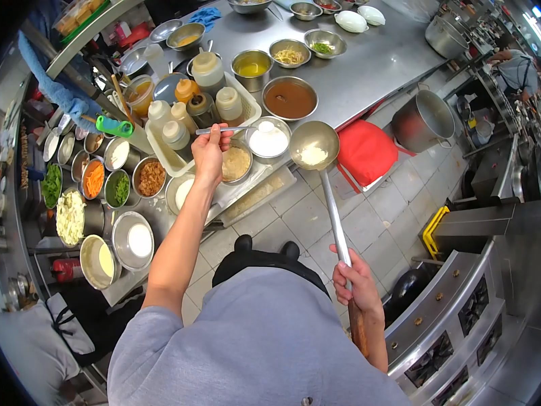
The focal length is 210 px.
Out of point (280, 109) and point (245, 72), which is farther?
point (245, 72)

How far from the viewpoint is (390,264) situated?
1.407 m

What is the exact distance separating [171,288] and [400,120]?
1.365 m

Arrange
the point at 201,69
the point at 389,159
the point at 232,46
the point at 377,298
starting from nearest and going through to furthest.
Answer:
1. the point at 377,298
2. the point at 201,69
3. the point at 232,46
4. the point at 389,159

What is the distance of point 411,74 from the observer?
67.6cm

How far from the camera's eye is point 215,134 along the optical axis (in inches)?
15.87

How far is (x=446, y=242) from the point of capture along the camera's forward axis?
110.0cm

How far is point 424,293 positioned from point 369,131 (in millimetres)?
1013

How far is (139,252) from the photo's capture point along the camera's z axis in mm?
552

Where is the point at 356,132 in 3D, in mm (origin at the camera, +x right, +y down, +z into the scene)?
(482, -401, 1059)

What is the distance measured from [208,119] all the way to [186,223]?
0.265 metres

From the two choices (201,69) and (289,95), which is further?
(289,95)

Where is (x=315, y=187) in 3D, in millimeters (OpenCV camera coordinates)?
(329, -117, 1495)

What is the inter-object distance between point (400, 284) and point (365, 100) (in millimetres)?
1292

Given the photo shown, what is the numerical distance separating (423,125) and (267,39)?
910mm

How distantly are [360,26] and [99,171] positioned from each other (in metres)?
1.212

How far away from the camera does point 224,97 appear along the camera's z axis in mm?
458

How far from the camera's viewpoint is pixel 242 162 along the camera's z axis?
22.22 inches

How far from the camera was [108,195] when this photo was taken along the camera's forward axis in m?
0.560

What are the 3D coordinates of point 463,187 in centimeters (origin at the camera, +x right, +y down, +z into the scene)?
(194.3, -16.6, 142.4)

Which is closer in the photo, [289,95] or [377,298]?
[377,298]

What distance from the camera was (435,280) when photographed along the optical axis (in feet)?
2.803

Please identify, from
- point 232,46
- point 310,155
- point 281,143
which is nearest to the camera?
point 310,155
